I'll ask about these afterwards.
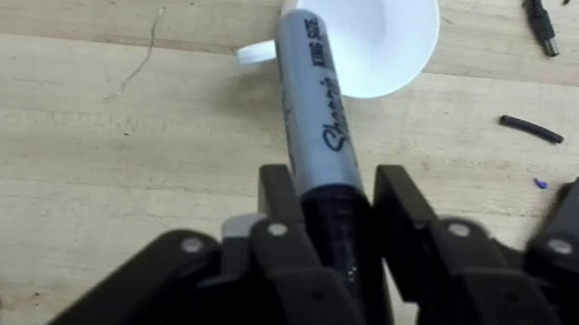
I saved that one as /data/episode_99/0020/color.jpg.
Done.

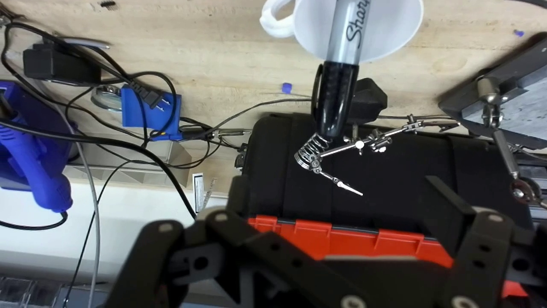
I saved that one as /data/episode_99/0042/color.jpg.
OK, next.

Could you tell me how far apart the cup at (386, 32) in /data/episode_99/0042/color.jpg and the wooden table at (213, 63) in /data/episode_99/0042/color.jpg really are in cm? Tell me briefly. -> Just about 22.8 cm.
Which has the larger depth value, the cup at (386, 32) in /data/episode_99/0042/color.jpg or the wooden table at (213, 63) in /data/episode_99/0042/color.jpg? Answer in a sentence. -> That would be the wooden table.
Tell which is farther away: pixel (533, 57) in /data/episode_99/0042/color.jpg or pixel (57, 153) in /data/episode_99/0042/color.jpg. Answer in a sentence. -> Pixel (57, 153) in /data/episode_99/0042/color.jpg is the more distant one.
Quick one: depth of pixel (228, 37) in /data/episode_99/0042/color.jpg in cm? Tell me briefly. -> Looks like 32.8 cm.
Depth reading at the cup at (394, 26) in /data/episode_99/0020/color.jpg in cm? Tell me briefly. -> Depth: 32.2 cm.
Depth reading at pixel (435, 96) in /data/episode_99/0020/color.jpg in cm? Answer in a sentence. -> Its depth is about 40.3 cm.
